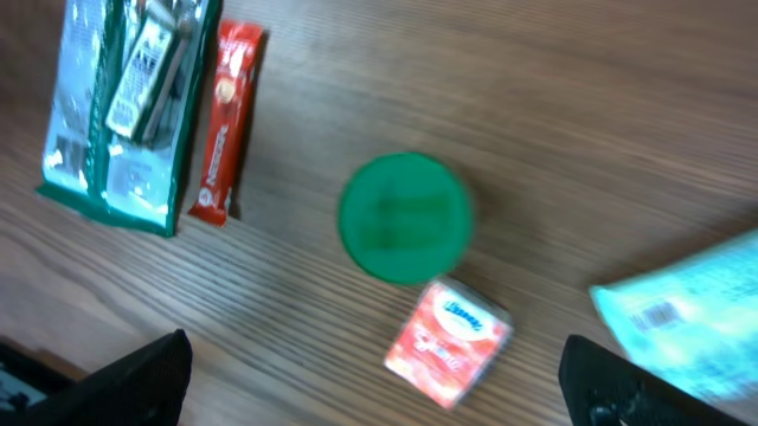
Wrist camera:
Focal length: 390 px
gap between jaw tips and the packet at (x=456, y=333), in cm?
16.6
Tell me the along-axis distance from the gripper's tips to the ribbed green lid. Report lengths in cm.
9.7
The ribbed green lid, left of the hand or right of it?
right
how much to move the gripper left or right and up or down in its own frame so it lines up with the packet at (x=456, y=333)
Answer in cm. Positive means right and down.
5.2, 10.2
